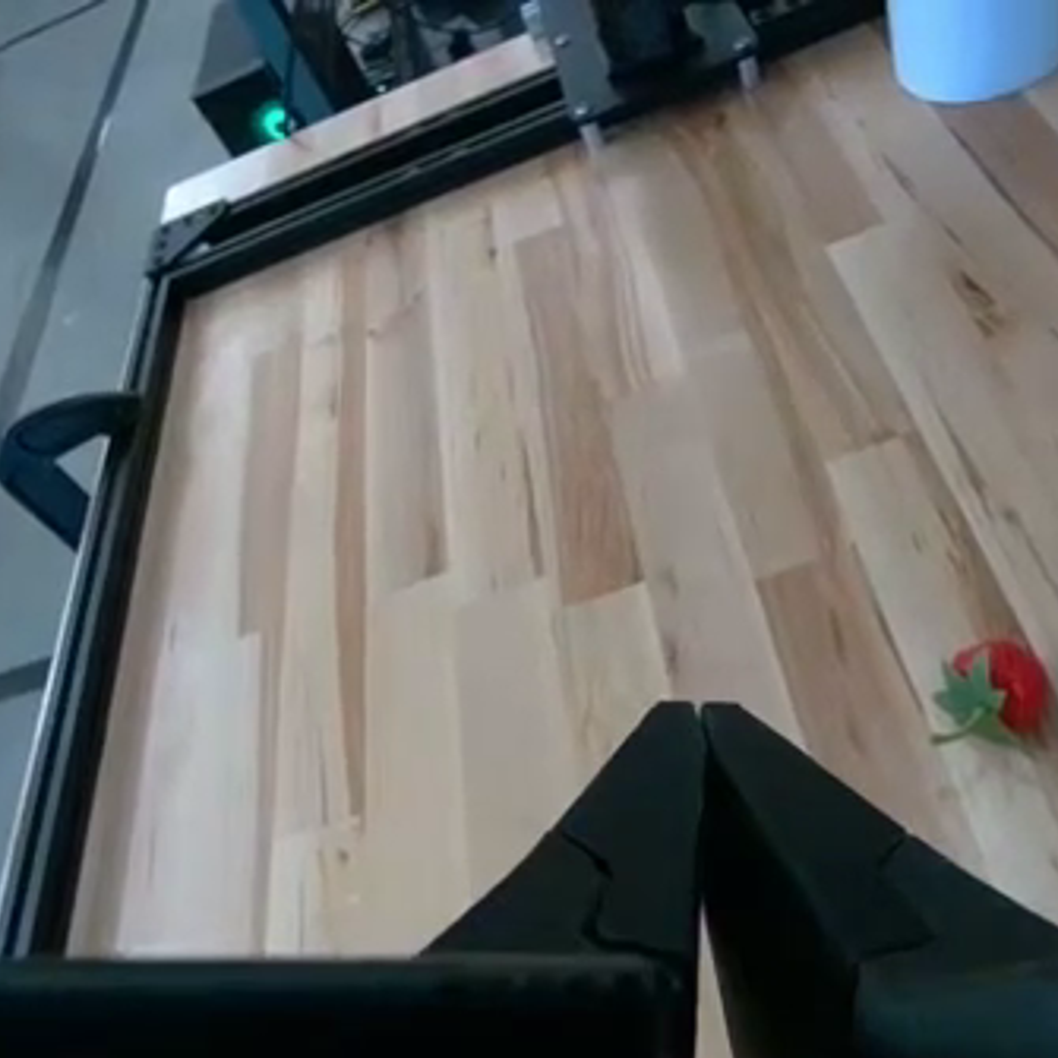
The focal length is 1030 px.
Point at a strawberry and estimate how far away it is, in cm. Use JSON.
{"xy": [996, 677], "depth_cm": 34.7}
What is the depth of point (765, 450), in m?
0.464
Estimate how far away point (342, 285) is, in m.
0.665
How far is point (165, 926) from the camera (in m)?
0.415
